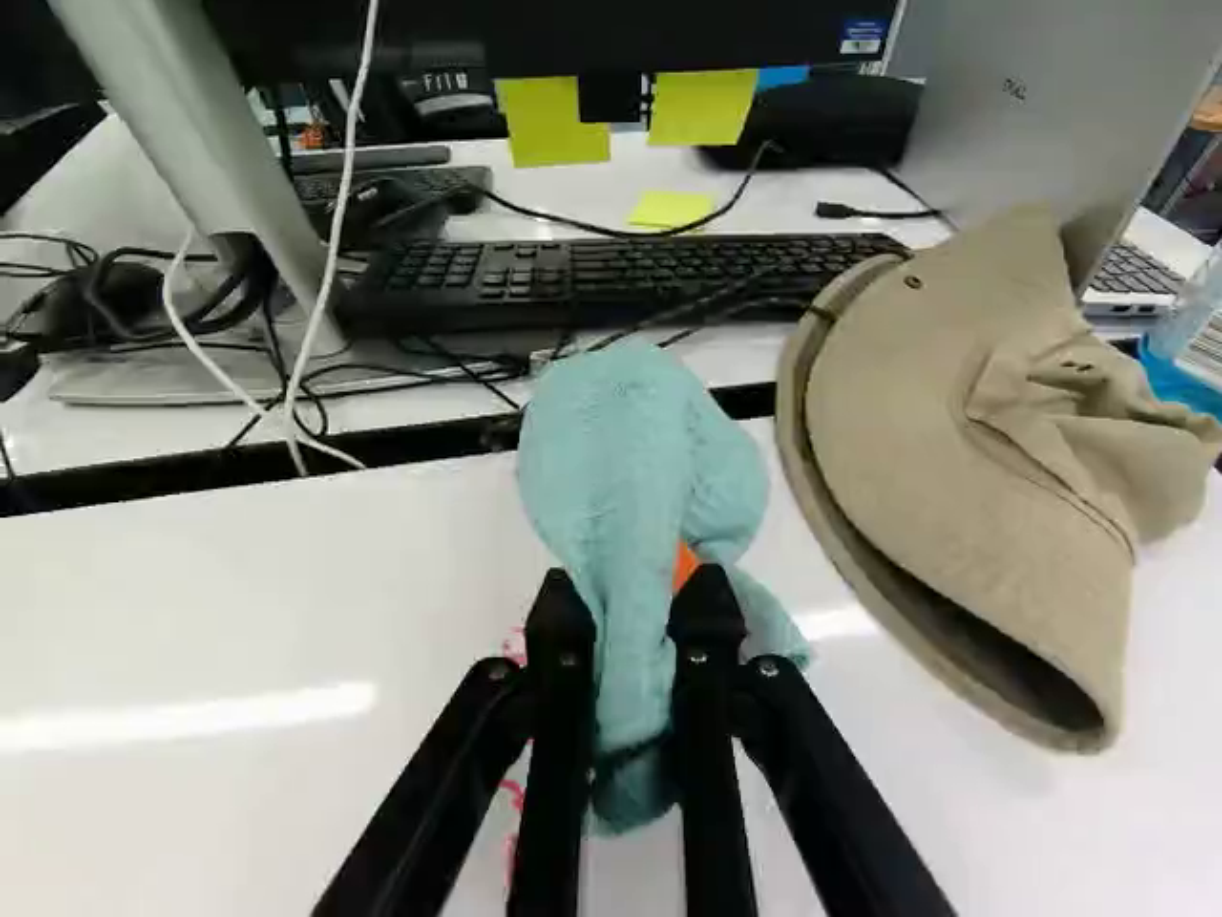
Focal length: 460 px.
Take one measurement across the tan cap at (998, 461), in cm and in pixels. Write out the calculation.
Physical size ≈ 24.5 cm
Endpoints: (847, 274), (1127, 620)
Size in pixels = sqrt((1127 - 847)^2 + (620 - 274)^2) = 445 px
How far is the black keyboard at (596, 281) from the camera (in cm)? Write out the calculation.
Physical size ≈ 33.8 cm
Endpoints: (351, 289), (838, 274)
Size in pixels = sqrt((838 - 351)^2 + (289 - 274)^2) = 487 px
Distance = focal length * physical size / size in pixels = 460 * 33.8 / 487 = 31.9 cm
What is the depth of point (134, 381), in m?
0.28
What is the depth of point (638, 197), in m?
0.50
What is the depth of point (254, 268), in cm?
24.8
